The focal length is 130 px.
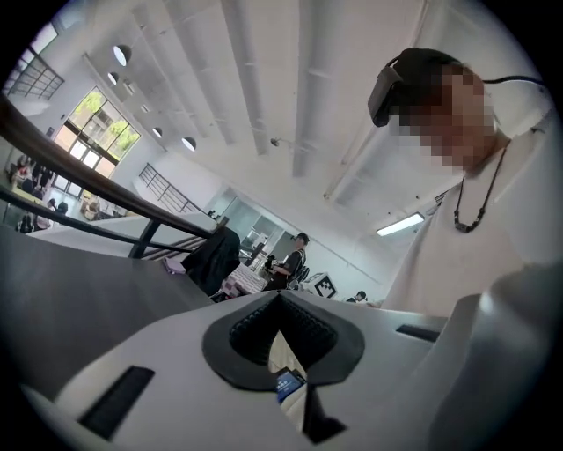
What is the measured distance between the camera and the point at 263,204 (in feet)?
12.86

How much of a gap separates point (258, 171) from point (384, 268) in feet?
16.41

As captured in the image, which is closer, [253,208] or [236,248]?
[236,248]

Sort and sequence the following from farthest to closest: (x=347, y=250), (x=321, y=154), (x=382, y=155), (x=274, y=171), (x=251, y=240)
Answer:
(x=251, y=240) → (x=274, y=171) → (x=347, y=250) → (x=321, y=154) → (x=382, y=155)

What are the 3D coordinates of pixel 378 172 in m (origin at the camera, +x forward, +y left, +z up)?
(2.144, -1.909, 1.034)

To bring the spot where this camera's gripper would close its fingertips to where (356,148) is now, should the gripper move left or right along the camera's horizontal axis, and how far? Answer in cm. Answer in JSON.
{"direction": "right", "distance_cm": 127.9}

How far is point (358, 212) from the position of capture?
11.354ft

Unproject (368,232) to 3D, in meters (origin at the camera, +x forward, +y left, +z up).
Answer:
(3.579, -2.635, -0.201)

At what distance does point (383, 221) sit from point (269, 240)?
3681 mm

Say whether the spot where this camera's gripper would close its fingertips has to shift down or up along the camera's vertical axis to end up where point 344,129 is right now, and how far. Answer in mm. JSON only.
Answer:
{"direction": "up", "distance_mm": 1789}

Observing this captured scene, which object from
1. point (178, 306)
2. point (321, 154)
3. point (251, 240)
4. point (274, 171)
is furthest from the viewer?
point (251, 240)

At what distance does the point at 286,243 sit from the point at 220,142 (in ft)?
15.08

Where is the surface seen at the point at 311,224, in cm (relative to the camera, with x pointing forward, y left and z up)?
(376.1, -90.4, 3.5)

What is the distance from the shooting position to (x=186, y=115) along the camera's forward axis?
324.1 centimetres

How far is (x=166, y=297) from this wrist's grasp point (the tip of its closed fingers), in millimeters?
664

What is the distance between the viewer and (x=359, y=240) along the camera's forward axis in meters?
3.57

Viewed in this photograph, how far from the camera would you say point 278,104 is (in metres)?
2.25

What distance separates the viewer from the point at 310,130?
243.2cm

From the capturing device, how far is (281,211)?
387.5cm

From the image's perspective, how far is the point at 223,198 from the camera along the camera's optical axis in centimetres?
465.2

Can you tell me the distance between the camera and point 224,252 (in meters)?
1.05

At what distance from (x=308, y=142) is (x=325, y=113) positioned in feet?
2.75

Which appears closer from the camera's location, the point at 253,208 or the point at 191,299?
the point at 191,299

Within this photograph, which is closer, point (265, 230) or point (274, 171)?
point (274, 171)

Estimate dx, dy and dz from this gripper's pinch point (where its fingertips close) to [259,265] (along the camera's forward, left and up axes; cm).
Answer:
(460.8, 75.2, -141.4)

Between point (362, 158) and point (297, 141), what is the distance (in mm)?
1509

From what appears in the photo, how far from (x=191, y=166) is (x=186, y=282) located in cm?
519.9
